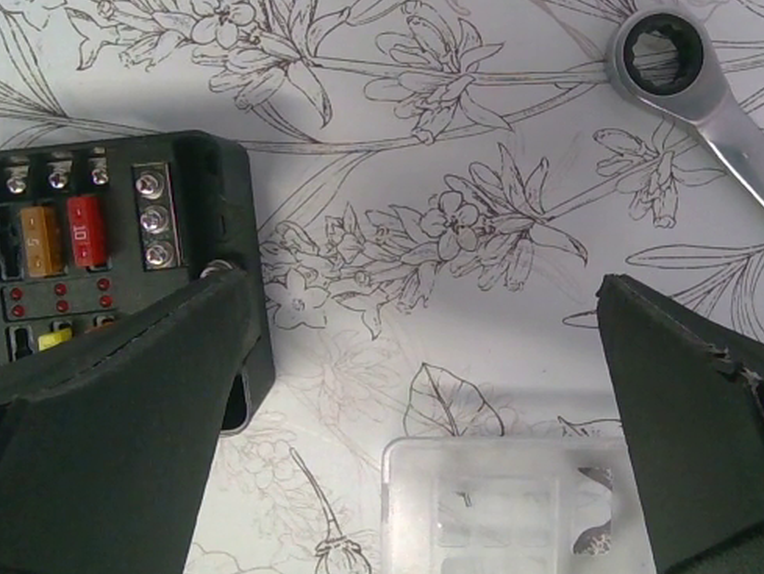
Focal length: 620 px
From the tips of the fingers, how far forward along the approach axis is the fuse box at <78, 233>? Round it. ~2 cm
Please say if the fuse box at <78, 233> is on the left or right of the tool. left
